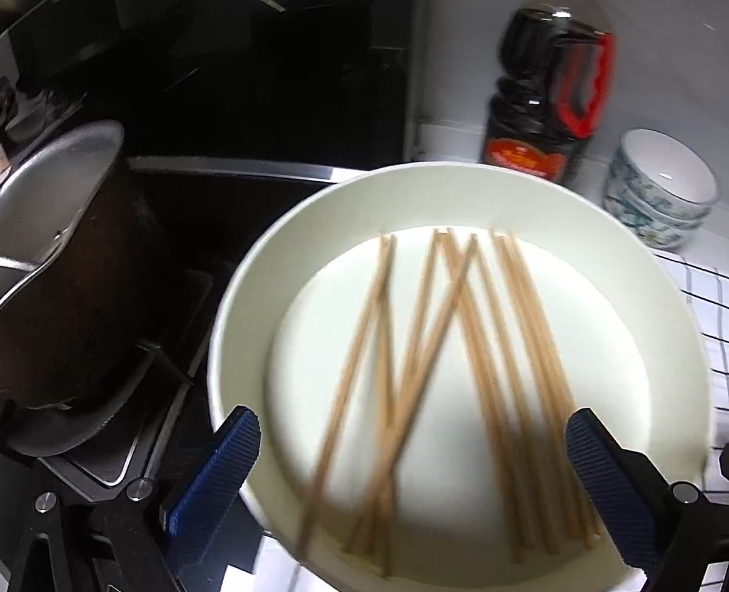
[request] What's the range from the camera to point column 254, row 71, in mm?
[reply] 319 millimeters
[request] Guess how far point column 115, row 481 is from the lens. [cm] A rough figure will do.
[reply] 21 centimeters
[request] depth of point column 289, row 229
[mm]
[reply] 239 millimeters
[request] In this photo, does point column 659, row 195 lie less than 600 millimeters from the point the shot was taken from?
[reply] Yes
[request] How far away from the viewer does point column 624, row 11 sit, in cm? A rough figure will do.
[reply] 23 centimeters
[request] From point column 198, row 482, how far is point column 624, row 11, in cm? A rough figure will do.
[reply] 45 centimeters
